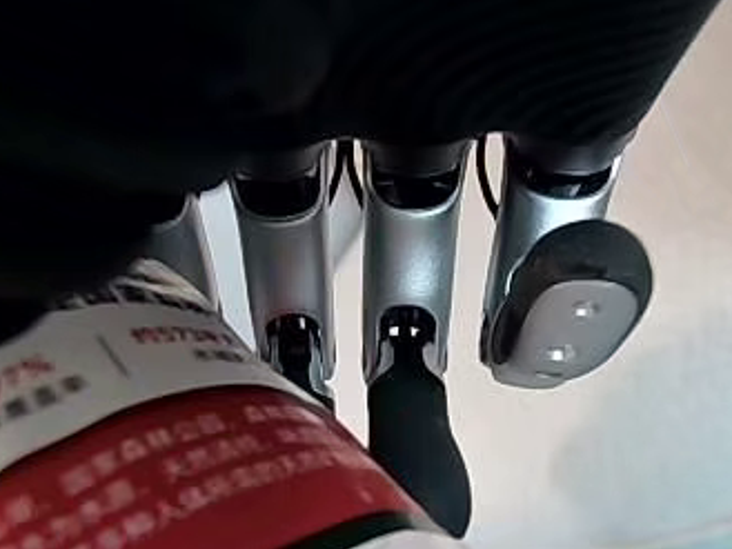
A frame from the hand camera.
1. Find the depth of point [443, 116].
Estimated at 8cm.
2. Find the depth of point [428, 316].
Estimated at 14cm.
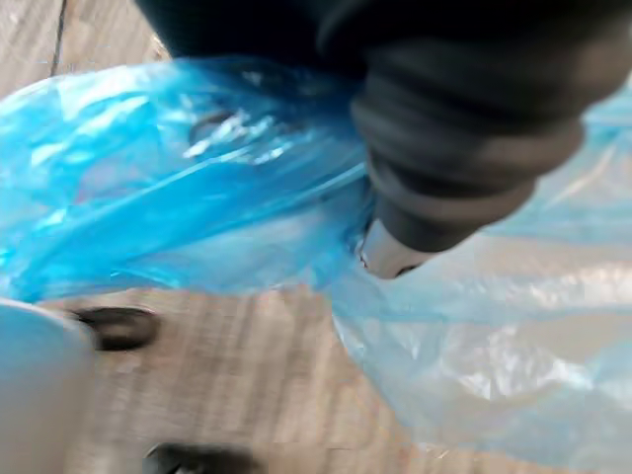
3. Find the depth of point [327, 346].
Estimated at 60cm.
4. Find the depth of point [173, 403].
Estimated at 50cm.
